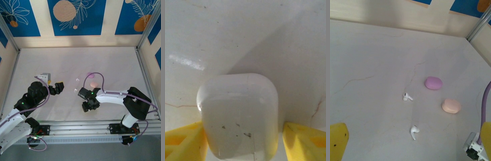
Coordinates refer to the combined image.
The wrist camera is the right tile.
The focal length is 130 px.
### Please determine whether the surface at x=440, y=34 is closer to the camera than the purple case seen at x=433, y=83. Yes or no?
No.

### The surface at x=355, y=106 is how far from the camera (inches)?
12.7 inches, roughly.

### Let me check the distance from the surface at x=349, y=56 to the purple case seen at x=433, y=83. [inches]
11.0 inches

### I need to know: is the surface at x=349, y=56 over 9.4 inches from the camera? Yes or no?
Yes.

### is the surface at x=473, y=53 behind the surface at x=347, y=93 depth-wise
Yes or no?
Yes.

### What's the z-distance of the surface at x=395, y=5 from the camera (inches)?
About 21.8 inches.

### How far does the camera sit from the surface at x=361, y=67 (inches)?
It's about 15.8 inches away.

